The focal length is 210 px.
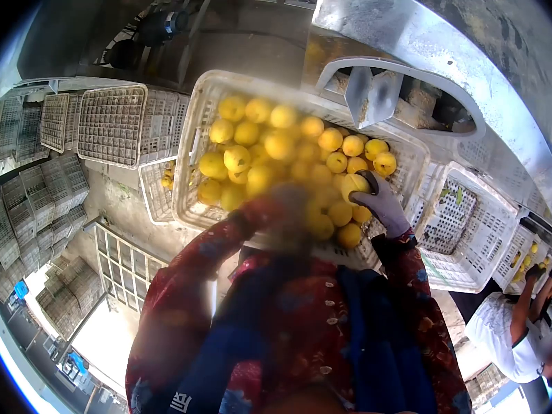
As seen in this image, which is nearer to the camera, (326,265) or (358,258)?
(326,265)

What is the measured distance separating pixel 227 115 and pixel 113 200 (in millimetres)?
1984

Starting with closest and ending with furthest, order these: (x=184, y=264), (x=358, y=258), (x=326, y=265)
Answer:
(x=184, y=264) < (x=326, y=265) < (x=358, y=258)

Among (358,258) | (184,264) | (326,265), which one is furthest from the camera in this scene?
(358,258)

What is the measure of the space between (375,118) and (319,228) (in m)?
0.336

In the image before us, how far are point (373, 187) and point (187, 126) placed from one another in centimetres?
41.2

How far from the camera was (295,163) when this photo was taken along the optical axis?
1.872ft

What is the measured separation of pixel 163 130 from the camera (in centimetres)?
86.1

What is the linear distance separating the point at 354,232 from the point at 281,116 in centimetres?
37.4

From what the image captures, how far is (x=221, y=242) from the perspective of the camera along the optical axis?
13.98 inches

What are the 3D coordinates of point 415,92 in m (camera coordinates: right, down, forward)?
(0.237, -0.199, 0.266)

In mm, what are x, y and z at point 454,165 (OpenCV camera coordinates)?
(435, -103, 373)

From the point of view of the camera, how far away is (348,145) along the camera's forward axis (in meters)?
0.555

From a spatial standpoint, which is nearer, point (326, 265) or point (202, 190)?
point (326, 265)

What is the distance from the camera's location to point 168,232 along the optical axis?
1.759m

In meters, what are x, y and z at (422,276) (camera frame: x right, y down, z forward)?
(0.274, 0.133, 0.314)

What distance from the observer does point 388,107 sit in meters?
0.267

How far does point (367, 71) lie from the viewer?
258 millimetres

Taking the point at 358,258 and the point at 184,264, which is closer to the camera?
the point at 184,264

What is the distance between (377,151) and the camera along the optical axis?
0.527 metres

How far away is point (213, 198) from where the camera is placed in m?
0.574

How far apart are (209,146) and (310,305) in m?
0.468

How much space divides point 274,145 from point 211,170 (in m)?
0.171
